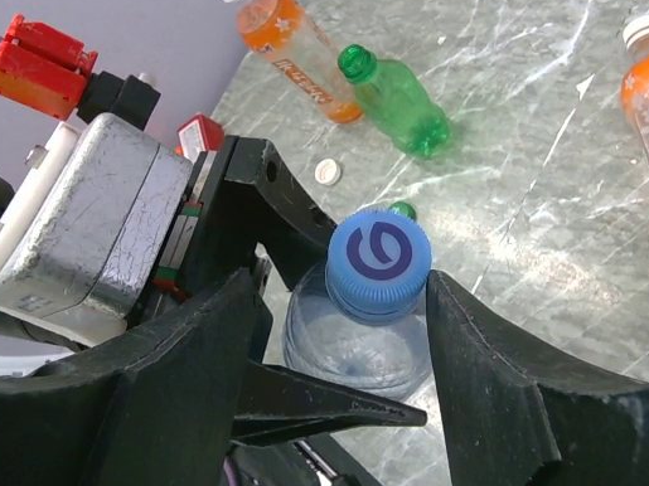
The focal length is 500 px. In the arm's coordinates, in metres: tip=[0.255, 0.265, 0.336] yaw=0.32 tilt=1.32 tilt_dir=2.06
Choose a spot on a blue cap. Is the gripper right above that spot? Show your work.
Blue cap: at (379, 252)
Spot straight below the gripper: (566, 372)
Error right in the picture ≈ 0.014 m (measured in the arm's xy plane; from this camera angle, the point appears left of the landing spot)
Error up in the picture ≈ 0.008 m
Picture right, in the arm's axes = (cos(yaw), sin(yaw)) = (cos(0.32), sin(0.32)) = (0.949, 0.315)
Picture up, in the arm's axes = (-sin(yaw), cos(yaw)) = (-0.315, 0.949)
Move = error right × picture right + error up × picture up = 0.014 × (0.949, 0.315) + 0.008 × (-0.315, 0.949) = (0.011, 0.012) m
New position = tip + move = (0.255, 0.265) + (0.011, 0.012) = (0.266, 0.277) m
Distance to move = √(0.011² + 0.012²) = 0.016 m
Lined up (within 0.02 m)? 0.016 < 0.02, so yes
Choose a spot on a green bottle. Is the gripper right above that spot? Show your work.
Green bottle: at (391, 97)
Spot straight below the gripper: (566, 372)
Error right in the picture ≈ -0.090 m
Error up in the picture ≈ 0.229 m
Picture right, in the arm's axes = (cos(yaw), sin(yaw)) = (cos(0.32), sin(0.32)) = (0.949, 0.315)
Picture up, in the arm's axes = (-sin(yaw), cos(yaw)) = (-0.315, 0.949)
Move = error right × picture right + error up × picture up = -0.090 × (0.949, 0.315) + 0.229 × (-0.315, 0.949) = (-0.158, 0.189) m
New position = tip + move = (0.255, 0.265) + (-0.158, 0.189) = (0.097, 0.454) m
Distance to move = √((-0.158)² + 0.189²) = 0.246 m
Lined up (within 0.02 m)? 0.246 ≥ 0.02, so no
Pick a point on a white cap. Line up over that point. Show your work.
White cap: at (643, 25)
Spot straight below the gripper: (566, 372)
Error right in the picture ≈ 0.110 m
Error up in the picture ≈ 0.266 m
Picture right, in the arm's axes = (cos(yaw), sin(yaw)) = (cos(0.32), sin(0.32)) = (0.949, 0.315)
Picture up, in the arm's axes = (-sin(yaw), cos(yaw)) = (-0.315, 0.949)
Move = error right × picture right + error up × picture up = 0.110 × (0.949, 0.315) + 0.266 × (-0.315, 0.949) = (0.021, 0.287) m
New position = tip + move = (0.255, 0.265) + (0.021, 0.287) = (0.276, 0.552) m
Distance to move = √(0.021² + 0.287²) = 0.288 m
Already lined up (within 0.02 m)? 0.288 ≥ 0.02, so no
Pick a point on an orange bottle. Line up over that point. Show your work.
Orange bottle: at (276, 28)
Spot straight below the gripper: (566, 372)
Error right in the picture ≈ -0.176 m
Error up in the picture ≈ 0.303 m
Picture right, in the arm's axes = (cos(yaw), sin(yaw)) = (cos(0.32), sin(0.32)) = (0.949, 0.315)
Picture up, in the arm's axes = (-sin(yaw), cos(yaw)) = (-0.315, 0.949)
Move = error right × picture right + error up × picture up = -0.176 × (0.949, 0.315) + 0.303 × (-0.315, 0.949) = (-0.262, 0.232) m
New position = tip + move = (0.255, 0.265) + (-0.262, 0.232) = (-0.007, 0.497) m
Distance to move = √((-0.262)² + 0.232²) = 0.350 m
Already lined up (within 0.02 m)? 0.350 ≥ 0.02, so no
